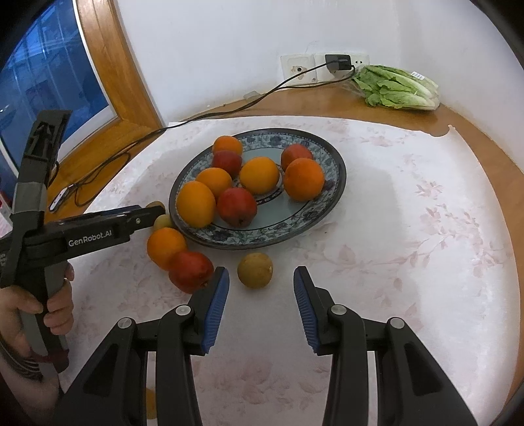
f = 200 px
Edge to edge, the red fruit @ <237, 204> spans 3.0 cm.
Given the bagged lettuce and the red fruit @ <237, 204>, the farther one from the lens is the bagged lettuce.
